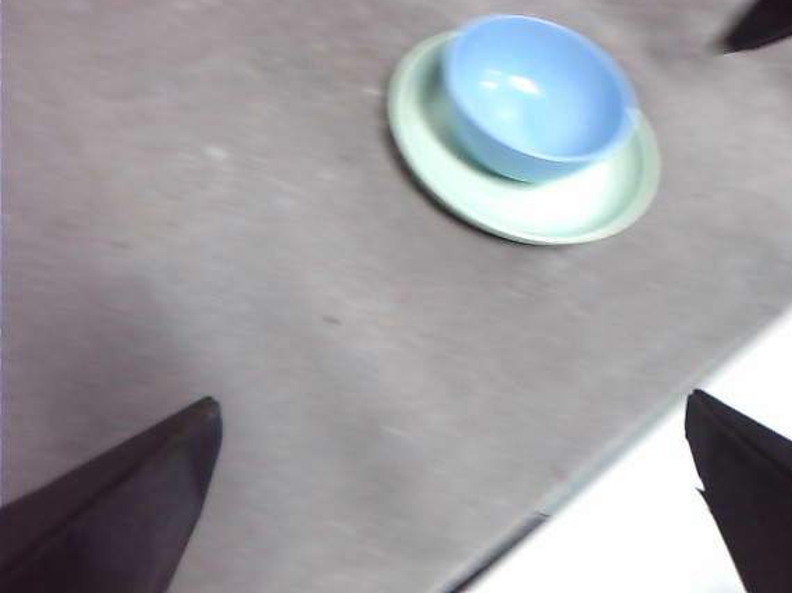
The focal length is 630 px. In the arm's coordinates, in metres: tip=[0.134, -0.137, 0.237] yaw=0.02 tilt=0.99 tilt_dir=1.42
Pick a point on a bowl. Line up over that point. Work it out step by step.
Bowl: at (536, 92)
Spot straight below the gripper: (342, 585)
Offset right in the image ~ 0.112 m
Offset up in the image ~ 0.338 m
Image right, in the arm's axes = (cos(yaw), sin(yaw)) = (cos(0.02), sin(0.02)) = (1.000, 0.020)
Image up, in the arm's axes = (-sin(yaw), cos(yaw)) = (-0.020, 1.000)
Move = offset right * image right + offset up * image up = 0.112 * (1.000, 0.020) + 0.338 * (-0.020, 1.000) = (0.105, 0.340) m
Target = tip + move = (0.134, -0.137) + (0.105, 0.340) = (0.239, 0.203) m
Distance to move = sqrt(0.105**2 + 0.340**2) = 0.356 m
Lined up to begin with (within 0.02 m)? 0.356 >= 0.02, so no
